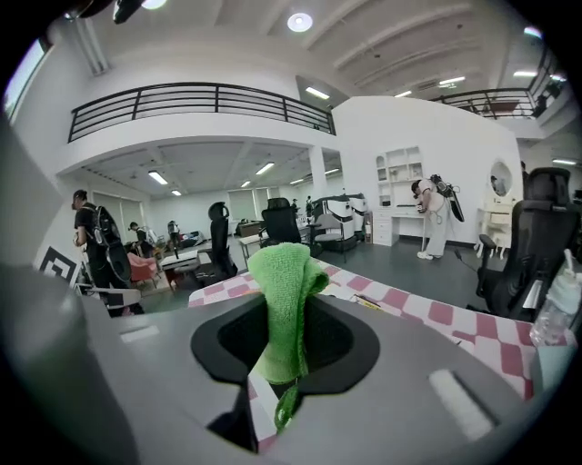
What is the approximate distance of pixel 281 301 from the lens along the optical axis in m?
0.09

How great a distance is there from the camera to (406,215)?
2.00 metres

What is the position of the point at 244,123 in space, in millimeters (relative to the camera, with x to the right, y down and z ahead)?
(-815, -1845, 2058)

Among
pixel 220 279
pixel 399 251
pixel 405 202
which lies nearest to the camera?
pixel 220 279

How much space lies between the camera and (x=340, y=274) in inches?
19.91

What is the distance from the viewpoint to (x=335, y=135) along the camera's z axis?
3326 millimetres

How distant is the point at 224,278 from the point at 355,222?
2.68 m

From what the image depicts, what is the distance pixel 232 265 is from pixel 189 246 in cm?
520.3

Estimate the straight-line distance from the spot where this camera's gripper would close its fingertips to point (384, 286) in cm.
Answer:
44.5

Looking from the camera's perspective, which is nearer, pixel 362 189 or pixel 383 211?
pixel 383 211

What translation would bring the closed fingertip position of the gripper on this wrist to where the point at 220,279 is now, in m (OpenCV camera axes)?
(-0.630, 0.435, 1.035)

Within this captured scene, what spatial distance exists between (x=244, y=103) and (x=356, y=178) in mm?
3055

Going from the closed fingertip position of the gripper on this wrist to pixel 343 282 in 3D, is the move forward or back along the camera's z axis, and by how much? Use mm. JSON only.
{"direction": "forward", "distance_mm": 343}

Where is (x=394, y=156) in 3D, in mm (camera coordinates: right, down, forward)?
(2129, -1426, 2211)

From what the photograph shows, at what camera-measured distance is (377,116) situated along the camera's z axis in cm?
221.5

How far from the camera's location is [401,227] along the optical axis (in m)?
2.55

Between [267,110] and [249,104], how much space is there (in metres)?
0.42

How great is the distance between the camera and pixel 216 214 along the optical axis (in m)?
1.21

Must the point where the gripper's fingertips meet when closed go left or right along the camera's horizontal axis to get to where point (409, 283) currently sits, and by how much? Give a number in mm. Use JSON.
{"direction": "right", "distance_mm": 1423}

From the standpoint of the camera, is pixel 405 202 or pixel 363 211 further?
pixel 363 211

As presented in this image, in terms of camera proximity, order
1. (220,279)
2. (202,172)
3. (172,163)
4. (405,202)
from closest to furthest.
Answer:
(220,279)
(405,202)
(172,163)
(202,172)

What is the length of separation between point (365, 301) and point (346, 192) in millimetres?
3585

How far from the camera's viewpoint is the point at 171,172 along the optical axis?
300.9 cm

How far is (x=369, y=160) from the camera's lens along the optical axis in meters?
2.69

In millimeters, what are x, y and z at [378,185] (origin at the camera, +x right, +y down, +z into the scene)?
(1973, -905, 2658)

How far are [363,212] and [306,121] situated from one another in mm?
2680

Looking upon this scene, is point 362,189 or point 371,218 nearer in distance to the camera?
point 371,218
